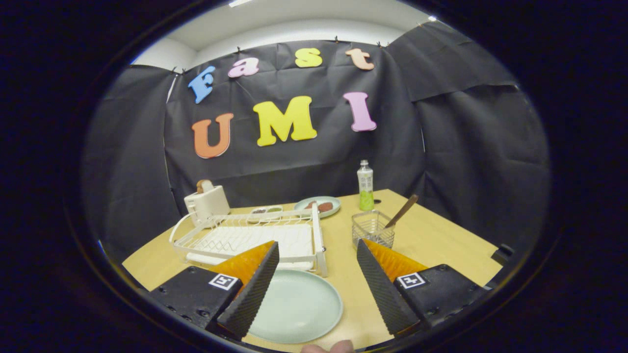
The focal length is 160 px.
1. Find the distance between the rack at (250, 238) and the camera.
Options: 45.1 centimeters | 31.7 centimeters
45.1 centimeters
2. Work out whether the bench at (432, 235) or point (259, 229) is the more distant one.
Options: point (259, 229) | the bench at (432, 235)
point (259, 229)
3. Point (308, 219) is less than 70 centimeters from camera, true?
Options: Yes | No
Yes
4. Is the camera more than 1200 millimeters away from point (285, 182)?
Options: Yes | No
No
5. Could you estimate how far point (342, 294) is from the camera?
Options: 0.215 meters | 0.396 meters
0.215 meters
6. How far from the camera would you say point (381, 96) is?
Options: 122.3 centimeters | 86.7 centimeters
86.7 centimeters
